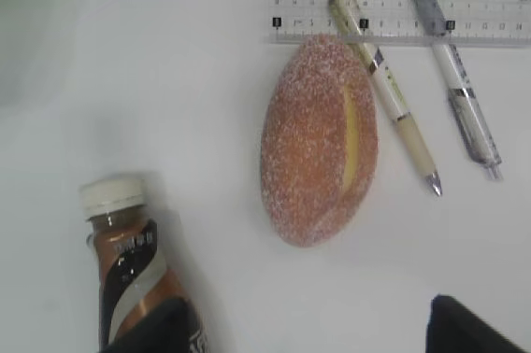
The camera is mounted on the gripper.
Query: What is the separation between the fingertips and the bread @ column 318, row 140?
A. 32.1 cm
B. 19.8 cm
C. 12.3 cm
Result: C
